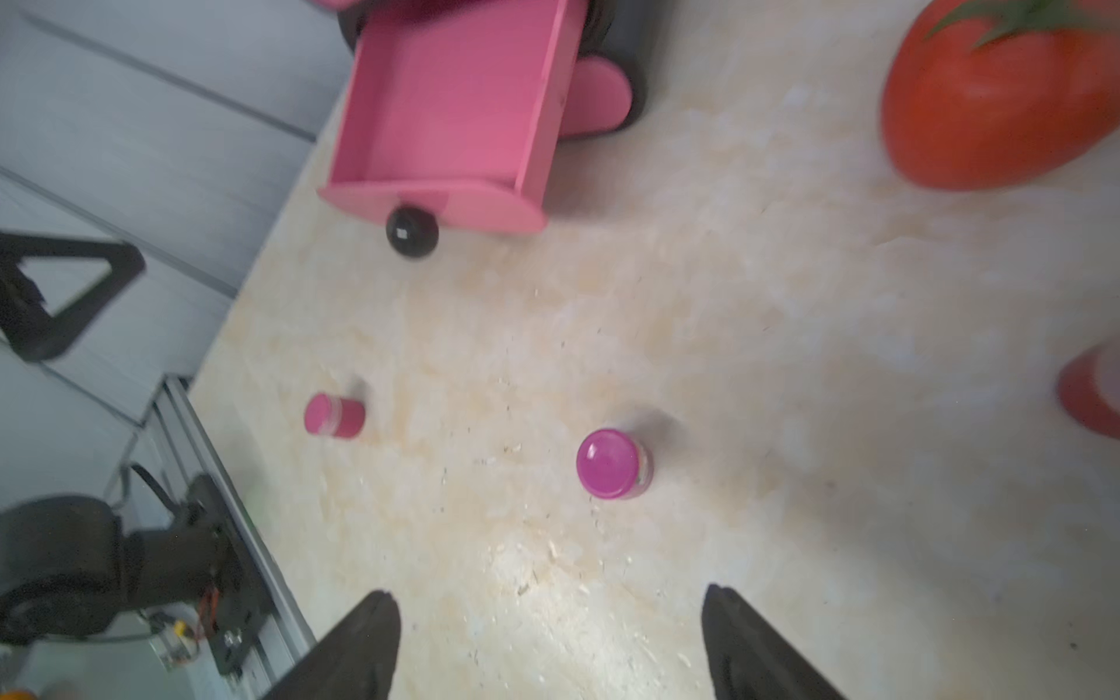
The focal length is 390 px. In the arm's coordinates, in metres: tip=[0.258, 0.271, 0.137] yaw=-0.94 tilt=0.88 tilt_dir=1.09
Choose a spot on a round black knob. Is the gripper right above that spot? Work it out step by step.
Round black knob: pixel (410, 227)
Spot straight below the gripper: (669, 546)
Gap right in the picture ~ -0.117 m
Gap up in the picture ~ 0.161 m
Picture right, in the arm's axes = (cos(yaw), sin(yaw)) = (cos(-0.94), sin(-0.94)) = (0.590, -0.808)
Picture up, in the arm's axes = (-sin(yaw), cos(yaw)) = (0.808, 0.590)
Move = gap right * picture right + gap up * picture up = -0.117 * (0.590, -0.808) + 0.161 * (0.808, 0.590) = (0.061, 0.190) m
Goal = tip + move = (0.258, 0.271) + (0.061, 0.190) = (0.319, 0.461) m
Length of the move = sqrt(0.061**2 + 0.190**2) = 0.200 m
Lined up (within 0.02 m)? 0.200 >= 0.02, so no
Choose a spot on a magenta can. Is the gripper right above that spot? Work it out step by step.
Magenta can: pixel (612, 460)
Spot straight below the gripper: (669, 546)
Gap right in the picture ~ -0.017 m
Gap up in the picture ~ 0.037 m
Picture right, in the arm's axes = (cos(yaw), sin(yaw)) = (cos(-0.94), sin(-0.94)) = (0.590, -0.808)
Picture up, in the arm's axes = (-sin(yaw), cos(yaw)) = (0.808, 0.590)
Move = gap right * picture right + gap up * picture up = -0.017 * (0.590, -0.808) + 0.037 * (0.808, 0.590) = (0.020, 0.036) m
Goal = tip + move = (0.258, 0.271) + (0.020, 0.036) = (0.278, 0.307) m
Length of the move = sqrt(0.020**2 + 0.036**2) = 0.041 m
Lined up (within 0.02 m)? 0.041 >= 0.02, so no
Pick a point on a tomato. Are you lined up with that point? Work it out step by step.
Tomato: pixel (997, 110)
Spot straight below the gripper: (669, 546)
Gap right in the picture ~ 0.134 m
Gap up in the picture ~ 0.141 m
Picture right, in the arm's axes = (cos(yaw), sin(yaw)) = (cos(-0.94), sin(-0.94)) = (0.590, -0.808)
Picture up, in the arm's axes = (-sin(yaw), cos(yaw)) = (0.808, 0.590)
Move = gap right * picture right + gap up * picture up = 0.134 * (0.590, -0.808) + 0.141 * (0.808, 0.590) = (0.193, -0.025) m
Goal = tip + move = (0.258, 0.271) + (0.193, -0.025) = (0.451, 0.246) m
Length of the move = sqrt(0.193**2 + (-0.025)**2) = 0.195 m
Lined up (within 0.02 m)? 0.195 >= 0.02, so no
